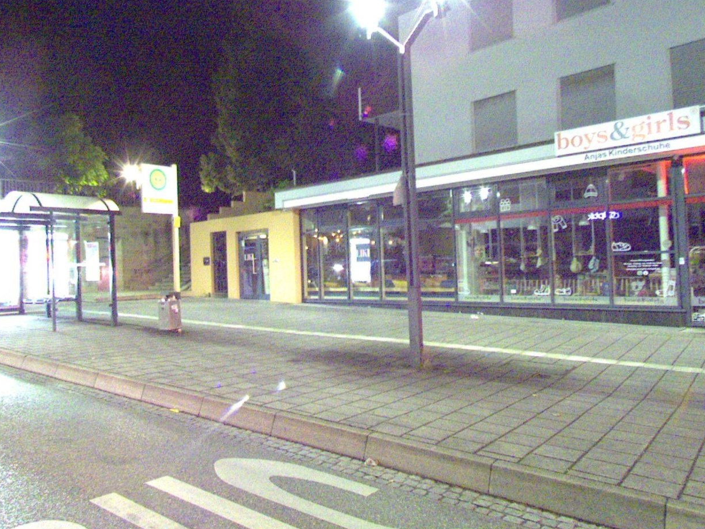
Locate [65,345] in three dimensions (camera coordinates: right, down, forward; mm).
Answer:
(-4753, 1305, 9036)

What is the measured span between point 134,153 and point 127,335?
173 feet

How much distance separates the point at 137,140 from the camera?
5808cm

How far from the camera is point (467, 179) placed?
12824 mm

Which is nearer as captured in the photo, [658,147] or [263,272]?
[658,147]

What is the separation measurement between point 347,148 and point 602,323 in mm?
16331

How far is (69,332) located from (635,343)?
982 centimetres

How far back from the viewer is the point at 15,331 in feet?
35.0

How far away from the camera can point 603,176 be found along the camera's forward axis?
11.6m

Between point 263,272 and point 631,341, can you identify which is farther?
point 263,272

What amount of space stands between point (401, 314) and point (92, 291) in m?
14.0

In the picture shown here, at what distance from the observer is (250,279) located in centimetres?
1908

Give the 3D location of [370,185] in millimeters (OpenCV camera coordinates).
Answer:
(431, -1917, 14410)

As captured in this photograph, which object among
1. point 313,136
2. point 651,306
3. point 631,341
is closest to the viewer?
point 631,341

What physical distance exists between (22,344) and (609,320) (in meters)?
10.6

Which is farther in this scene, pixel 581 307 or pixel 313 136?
pixel 313 136

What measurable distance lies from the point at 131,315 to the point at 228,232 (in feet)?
18.2

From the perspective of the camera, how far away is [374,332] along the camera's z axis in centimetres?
1054

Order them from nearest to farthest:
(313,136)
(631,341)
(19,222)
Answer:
(631,341), (19,222), (313,136)

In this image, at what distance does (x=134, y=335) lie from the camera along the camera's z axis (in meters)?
10.4

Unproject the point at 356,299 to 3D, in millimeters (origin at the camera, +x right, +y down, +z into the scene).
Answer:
(80, 901, 15618)

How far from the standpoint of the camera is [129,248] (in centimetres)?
2285

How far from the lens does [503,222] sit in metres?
13.0
